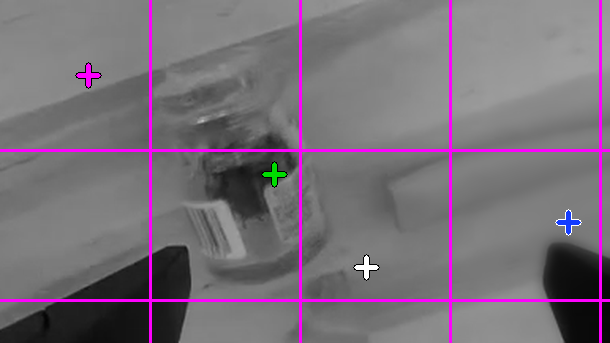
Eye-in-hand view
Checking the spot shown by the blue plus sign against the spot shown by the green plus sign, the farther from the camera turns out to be the spot shown by the blue plus sign.
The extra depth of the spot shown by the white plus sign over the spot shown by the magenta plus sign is 0.035 meters.
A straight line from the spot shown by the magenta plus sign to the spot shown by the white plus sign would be 0.116 meters long.
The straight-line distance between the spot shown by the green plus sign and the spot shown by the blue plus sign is 0.126 meters.
